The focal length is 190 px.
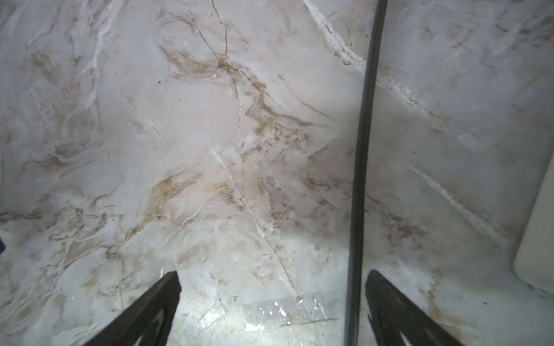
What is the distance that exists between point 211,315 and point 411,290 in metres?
0.148

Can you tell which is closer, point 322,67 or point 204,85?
point 322,67

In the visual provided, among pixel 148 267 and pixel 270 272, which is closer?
pixel 270 272

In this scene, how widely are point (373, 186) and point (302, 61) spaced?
11.2 cm

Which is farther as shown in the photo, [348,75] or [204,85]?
[204,85]

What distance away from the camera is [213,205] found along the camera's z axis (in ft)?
0.559

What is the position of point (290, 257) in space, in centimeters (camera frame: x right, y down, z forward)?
(1.4, 6.1, 14.8)

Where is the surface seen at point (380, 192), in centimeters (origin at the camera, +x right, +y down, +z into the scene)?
(7.7, 1.3, 13.8)

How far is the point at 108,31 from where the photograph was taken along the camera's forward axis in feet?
0.772

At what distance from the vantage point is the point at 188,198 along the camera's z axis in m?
0.178

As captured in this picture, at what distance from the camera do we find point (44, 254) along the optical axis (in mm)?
215

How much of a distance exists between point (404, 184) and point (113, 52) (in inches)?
12.84

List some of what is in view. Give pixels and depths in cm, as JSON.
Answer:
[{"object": "loose belt", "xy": [362, 149], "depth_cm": 14.5}]

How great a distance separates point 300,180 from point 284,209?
25mm

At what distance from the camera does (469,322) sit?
11.7 centimetres

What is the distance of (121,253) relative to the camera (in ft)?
0.619

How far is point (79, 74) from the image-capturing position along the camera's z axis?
239 mm

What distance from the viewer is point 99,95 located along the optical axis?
0.738ft
